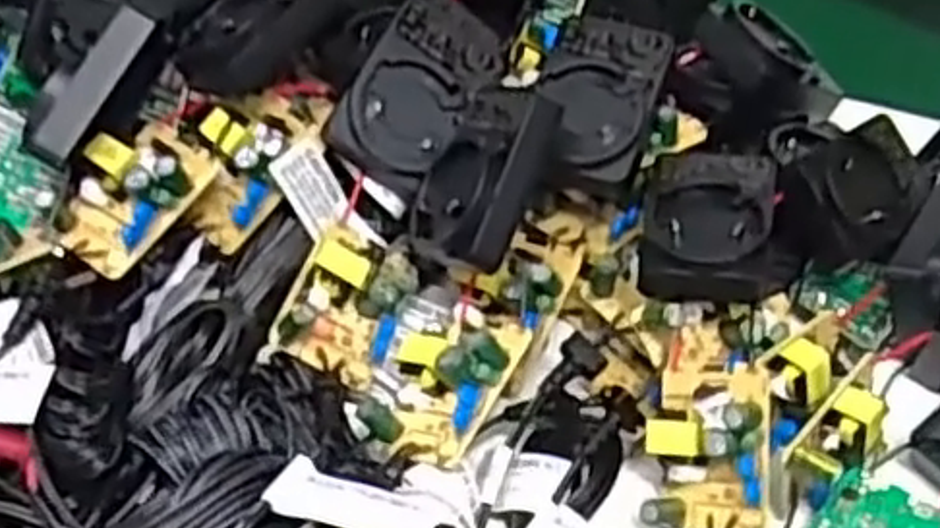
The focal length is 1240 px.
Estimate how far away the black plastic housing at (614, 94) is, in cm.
40.6
